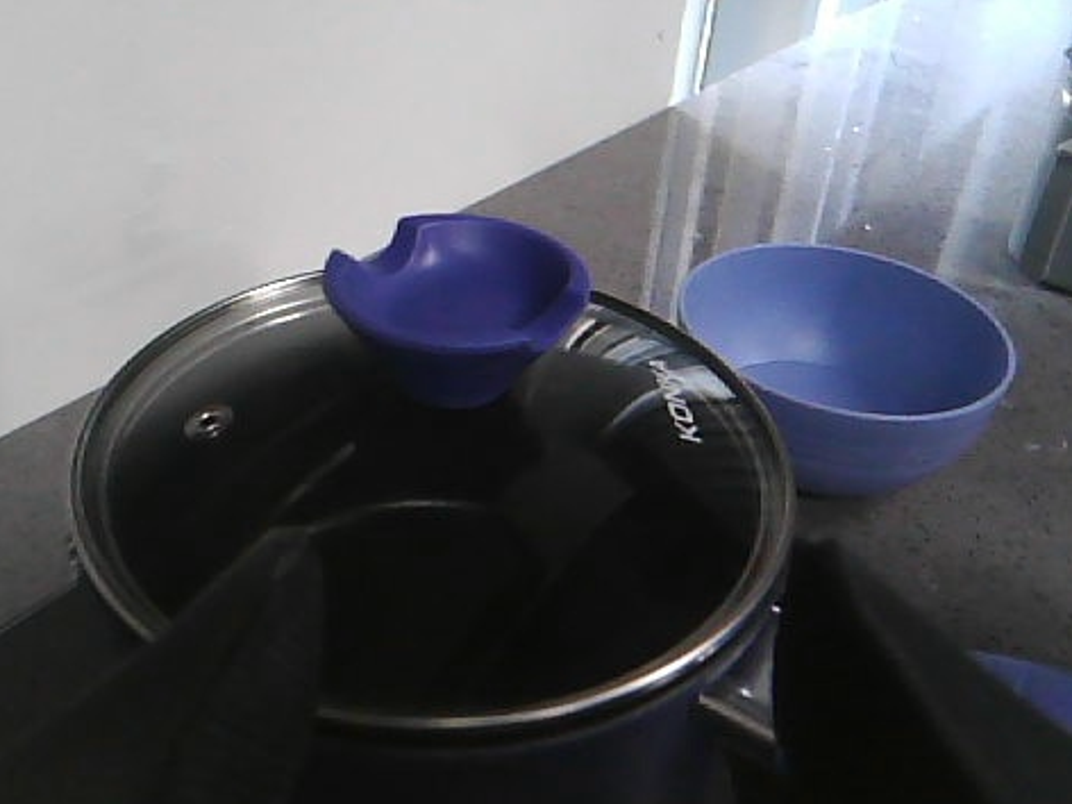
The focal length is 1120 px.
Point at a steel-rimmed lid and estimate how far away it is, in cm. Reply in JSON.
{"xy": [546, 553], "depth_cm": 24.0}
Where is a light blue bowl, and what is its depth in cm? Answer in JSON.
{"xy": [880, 366], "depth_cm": 56.2}
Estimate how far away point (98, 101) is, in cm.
46.5
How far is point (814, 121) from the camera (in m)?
0.889
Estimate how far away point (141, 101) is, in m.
0.482
